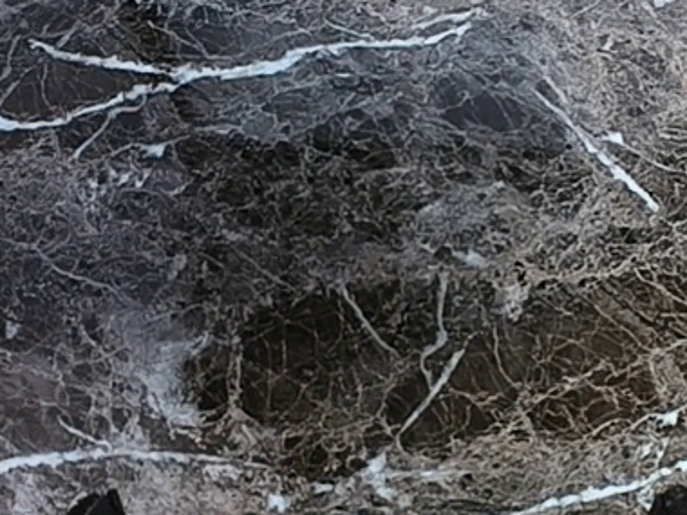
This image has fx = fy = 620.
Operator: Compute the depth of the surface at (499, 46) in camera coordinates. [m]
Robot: 0.293 metres.
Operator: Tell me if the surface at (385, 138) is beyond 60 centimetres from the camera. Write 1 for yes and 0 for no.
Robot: 0
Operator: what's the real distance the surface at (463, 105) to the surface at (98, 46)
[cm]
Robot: 18.4 centimetres.
